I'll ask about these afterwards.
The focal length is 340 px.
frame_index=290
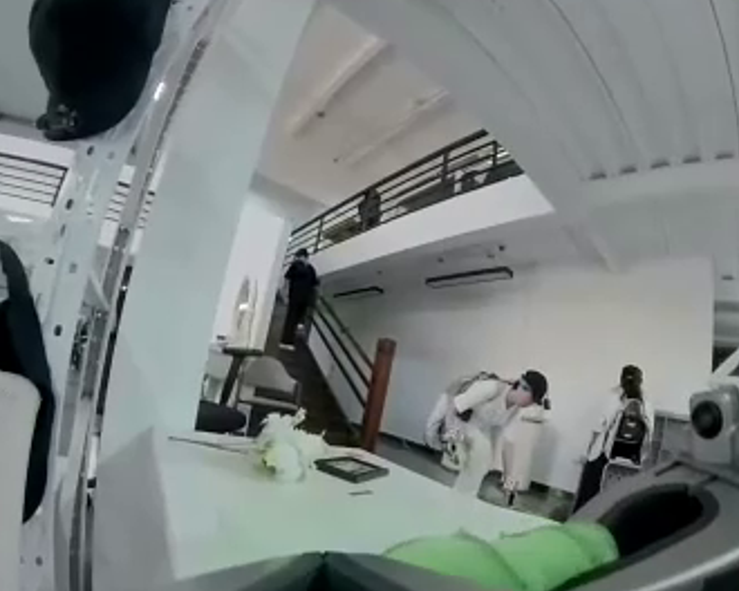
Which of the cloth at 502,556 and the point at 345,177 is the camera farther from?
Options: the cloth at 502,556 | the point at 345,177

the point at 345,177

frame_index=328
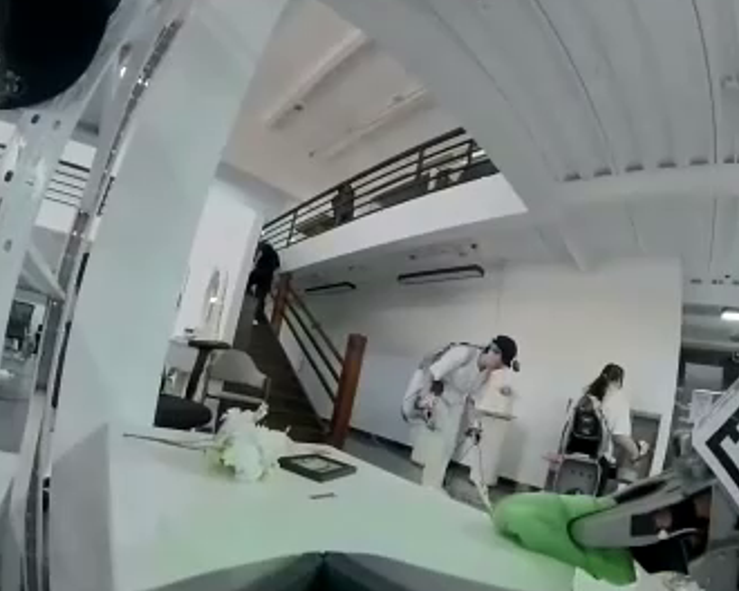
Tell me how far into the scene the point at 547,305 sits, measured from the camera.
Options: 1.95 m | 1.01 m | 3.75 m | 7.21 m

3.75 m

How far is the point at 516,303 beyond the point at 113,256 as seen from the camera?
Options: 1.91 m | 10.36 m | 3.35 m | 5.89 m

3.35 m

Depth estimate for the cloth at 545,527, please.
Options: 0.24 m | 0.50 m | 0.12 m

0.24 m

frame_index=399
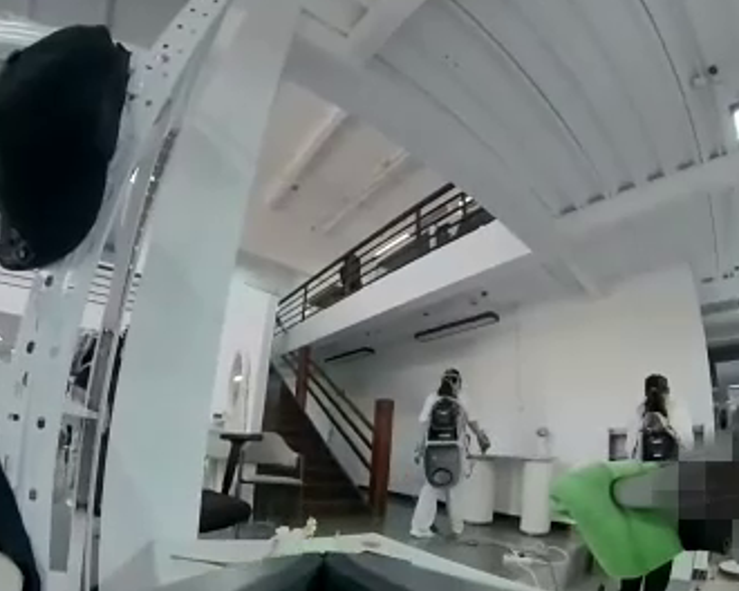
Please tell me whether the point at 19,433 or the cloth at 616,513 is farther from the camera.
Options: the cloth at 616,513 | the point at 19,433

the cloth at 616,513

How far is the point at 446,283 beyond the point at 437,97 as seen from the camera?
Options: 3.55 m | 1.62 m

1.62 m

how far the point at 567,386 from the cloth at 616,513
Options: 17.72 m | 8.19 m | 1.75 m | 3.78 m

3.78 m

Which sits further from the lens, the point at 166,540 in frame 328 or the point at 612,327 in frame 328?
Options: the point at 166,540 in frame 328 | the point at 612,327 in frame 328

the point at 612,327 in frame 328

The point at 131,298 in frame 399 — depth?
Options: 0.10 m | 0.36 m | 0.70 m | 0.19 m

0.70 m

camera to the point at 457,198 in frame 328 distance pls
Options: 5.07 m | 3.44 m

3.44 m

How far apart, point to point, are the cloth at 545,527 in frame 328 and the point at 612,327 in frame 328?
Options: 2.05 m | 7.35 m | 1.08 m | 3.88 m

3.88 m

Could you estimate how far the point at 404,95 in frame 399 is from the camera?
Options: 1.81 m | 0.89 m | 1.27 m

1.81 m

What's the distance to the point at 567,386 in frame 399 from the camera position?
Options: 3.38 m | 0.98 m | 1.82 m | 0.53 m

3.38 m

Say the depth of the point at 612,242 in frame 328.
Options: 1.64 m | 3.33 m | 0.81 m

3.33 m

